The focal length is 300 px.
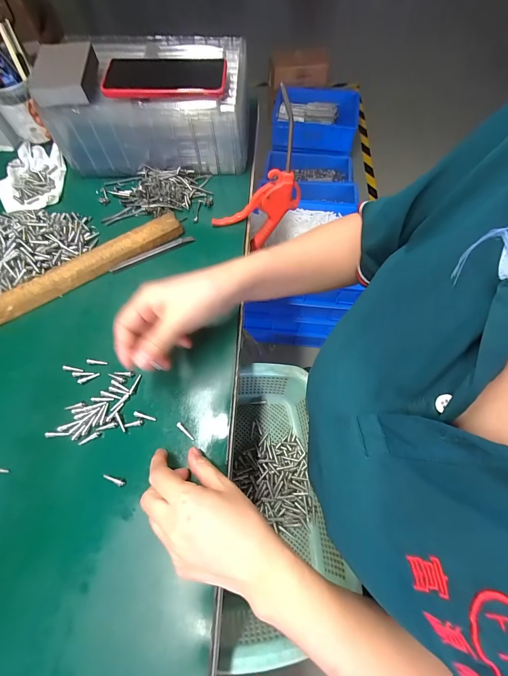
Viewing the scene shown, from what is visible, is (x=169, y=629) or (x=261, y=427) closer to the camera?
(x=169, y=629)

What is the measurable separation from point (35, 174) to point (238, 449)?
1.732 ft

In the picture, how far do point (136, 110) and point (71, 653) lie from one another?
58.1 centimetres

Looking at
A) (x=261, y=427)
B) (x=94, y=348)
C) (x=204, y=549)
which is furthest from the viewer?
(x=261, y=427)

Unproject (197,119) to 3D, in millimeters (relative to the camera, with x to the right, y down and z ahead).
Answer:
(-75, -291, 404)

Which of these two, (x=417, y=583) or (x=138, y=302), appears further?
(x=138, y=302)

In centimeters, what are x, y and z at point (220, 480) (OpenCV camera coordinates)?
(-3.0, 12.8, 27.2)

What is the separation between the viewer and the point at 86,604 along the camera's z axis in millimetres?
269

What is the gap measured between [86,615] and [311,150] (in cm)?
166.6

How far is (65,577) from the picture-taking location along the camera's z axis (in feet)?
0.912

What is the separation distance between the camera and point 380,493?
185 millimetres

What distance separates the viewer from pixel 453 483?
6.23 inches

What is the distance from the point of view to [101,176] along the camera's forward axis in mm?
482

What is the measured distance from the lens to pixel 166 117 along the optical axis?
0.401 m

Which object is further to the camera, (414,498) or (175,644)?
(175,644)

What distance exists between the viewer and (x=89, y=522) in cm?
29.4

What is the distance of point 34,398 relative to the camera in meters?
0.338

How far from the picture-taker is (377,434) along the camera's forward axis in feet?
0.634

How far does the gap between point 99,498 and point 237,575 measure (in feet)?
0.525

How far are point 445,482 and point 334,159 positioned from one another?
1.613m

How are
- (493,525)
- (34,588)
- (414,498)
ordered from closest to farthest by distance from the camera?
(493,525) < (414,498) < (34,588)

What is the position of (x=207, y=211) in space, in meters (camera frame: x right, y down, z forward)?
(-0.072, -0.194, 0.464)

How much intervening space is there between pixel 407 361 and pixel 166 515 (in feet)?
0.721
